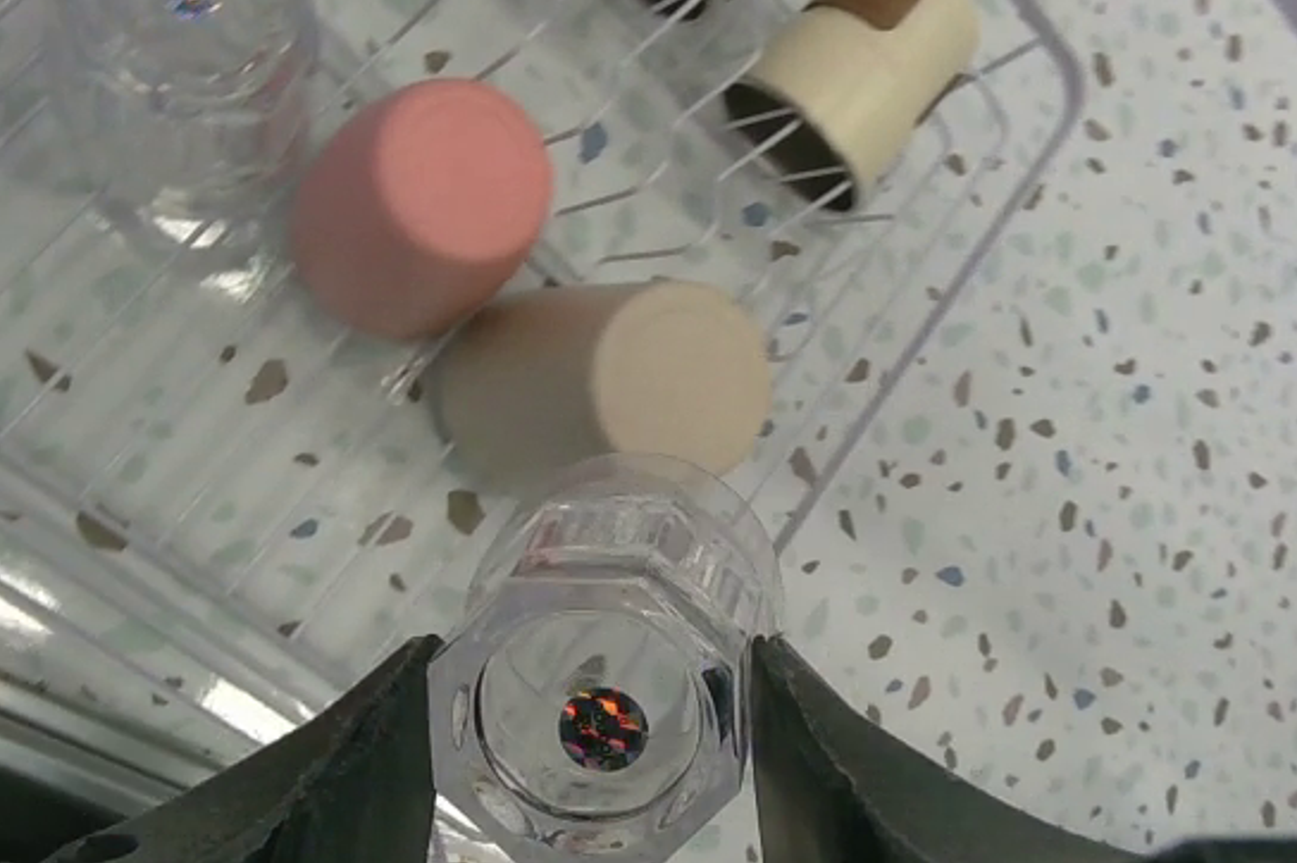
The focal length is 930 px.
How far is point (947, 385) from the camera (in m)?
0.51
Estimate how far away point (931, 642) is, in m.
0.51
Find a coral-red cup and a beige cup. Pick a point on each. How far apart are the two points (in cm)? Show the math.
Coral-red cup: at (425, 203), depth ≈ 25.8 cm
Beige cup: at (880, 44), depth ≈ 35.5 cm
Gap across the image ≈ 17.7 cm
Depth gap = 35.5 - 25.8 = 9.7 cm
Distance = sqrt(gap across the image^2 + depth gap^2) = sqrt(17.7^2 + 9.7^2) = 20.2 cm
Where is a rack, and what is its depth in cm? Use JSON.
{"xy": [227, 466], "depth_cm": 35.6}
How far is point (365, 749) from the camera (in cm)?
10.7
